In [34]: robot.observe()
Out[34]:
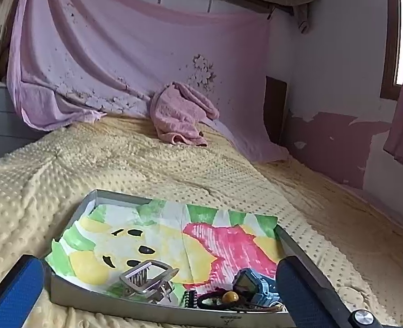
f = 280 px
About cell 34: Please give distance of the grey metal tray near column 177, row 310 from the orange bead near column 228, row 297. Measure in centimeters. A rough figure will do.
approximately 6 cm
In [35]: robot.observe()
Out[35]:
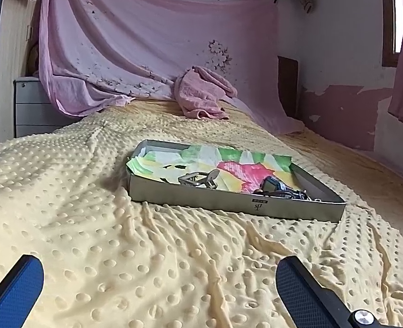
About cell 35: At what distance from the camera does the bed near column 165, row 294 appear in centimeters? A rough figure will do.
approximately 22 cm
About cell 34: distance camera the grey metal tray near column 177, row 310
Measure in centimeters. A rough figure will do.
approximately 24 cm
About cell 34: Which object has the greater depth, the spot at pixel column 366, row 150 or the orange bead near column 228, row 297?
the spot at pixel column 366, row 150
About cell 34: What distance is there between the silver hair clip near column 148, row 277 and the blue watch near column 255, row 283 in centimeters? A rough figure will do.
approximately 12 cm
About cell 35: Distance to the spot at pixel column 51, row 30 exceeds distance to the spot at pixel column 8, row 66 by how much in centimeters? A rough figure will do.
approximately 19 cm
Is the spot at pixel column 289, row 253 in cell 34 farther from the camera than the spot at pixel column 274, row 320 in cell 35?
yes
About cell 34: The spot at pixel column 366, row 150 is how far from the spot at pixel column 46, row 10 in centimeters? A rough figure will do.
approximately 190 cm
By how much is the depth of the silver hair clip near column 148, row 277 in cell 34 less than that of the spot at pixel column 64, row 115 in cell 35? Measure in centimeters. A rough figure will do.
111 cm
